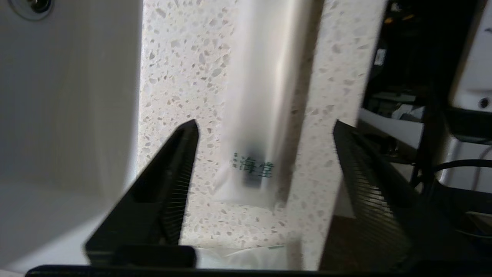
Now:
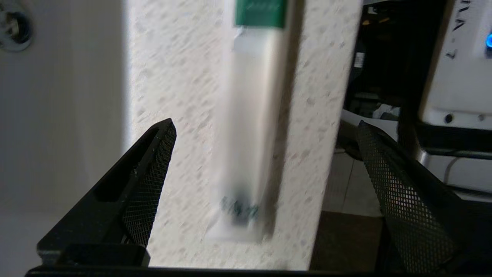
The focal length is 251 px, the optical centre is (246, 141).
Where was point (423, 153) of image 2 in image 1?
[452, 140]
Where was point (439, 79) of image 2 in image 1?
[475, 57]
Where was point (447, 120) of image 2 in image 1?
[482, 104]
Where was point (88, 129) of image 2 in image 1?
[101, 100]
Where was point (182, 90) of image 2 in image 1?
[198, 33]
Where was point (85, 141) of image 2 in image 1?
[97, 113]
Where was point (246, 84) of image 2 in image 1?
[266, 26]
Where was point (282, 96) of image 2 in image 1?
[305, 42]
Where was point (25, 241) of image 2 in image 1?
[32, 210]
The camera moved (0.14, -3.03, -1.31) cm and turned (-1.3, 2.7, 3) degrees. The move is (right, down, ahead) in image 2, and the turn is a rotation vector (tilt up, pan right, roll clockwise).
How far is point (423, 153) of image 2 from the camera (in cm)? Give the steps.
In image 1: (452, 140)
Lens distortion: small
Without the rotation = (452, 140) rotated by (1.3, -2.7, -3) degrees = (433, 124)
Shift in y = 124 − 153 = -29 px
Pixels from centre = 124 − 141 = -17 px
Depth = (focal length × move down − pixels from centre × move ahead) / shift = (251 × (-3.03) − (-17) × (-1.31)) / (-29) = (-760.53 − 22.27) / (-29) = -782.8 / (-29) = 27.0 cm
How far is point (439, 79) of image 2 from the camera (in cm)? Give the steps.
In image 1: (475, 57)
Lens distortion: small
Without the rotation = (475, 57) rotated by (1.3, -2.7, -3) degrees = (451, 43)
Shift in y = 43 − 79 = -36 px
Pixels from centre = 43 − 141 = -98 px
Depth = (focal length × move down − pixels from centre × move ahead) / shift = (251 × (-3.03) − (-98) × (-1.31)) / (-36) = (-760.53 − 128.38) / (-36) = -888.91 / (-36) = 24.7 cm
